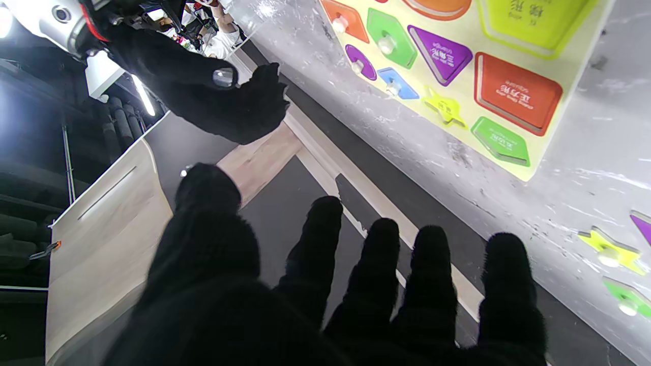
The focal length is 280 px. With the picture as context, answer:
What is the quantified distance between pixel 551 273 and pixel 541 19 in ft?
1.033

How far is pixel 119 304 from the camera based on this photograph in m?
0.762

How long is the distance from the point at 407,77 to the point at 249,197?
2.102 feet

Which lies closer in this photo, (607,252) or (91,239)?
(607,252)

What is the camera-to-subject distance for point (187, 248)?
0.062 metres

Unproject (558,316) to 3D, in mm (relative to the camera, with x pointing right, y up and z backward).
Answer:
(340, -203, -405)

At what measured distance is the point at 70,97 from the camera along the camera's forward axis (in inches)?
103.46

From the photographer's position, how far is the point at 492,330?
9.6 centimetres

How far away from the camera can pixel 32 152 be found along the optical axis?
2.246m

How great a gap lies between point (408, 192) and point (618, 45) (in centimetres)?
50.1

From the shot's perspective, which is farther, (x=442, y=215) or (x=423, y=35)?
(x=442, y=215)

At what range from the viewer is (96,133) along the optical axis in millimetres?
2634

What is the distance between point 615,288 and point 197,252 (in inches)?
13.09

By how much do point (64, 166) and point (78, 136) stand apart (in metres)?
0.322

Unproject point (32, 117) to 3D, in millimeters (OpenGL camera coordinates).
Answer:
(-2546, 527, -2342)

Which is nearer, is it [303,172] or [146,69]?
[146,69]

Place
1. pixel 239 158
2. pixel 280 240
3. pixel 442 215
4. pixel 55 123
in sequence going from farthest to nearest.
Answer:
pixel 55 123 > pixel 239 158 > pixel 280 240 > pixel 442 215

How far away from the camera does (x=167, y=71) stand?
0.760ft

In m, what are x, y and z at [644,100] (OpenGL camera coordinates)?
(0.127, 0.031, -0.108)

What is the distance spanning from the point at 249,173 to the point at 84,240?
66.2cm

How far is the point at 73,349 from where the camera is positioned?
0.781m

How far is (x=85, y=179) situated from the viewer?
2436 mm

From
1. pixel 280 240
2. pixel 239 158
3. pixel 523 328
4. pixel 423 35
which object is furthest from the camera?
pixel 239 158
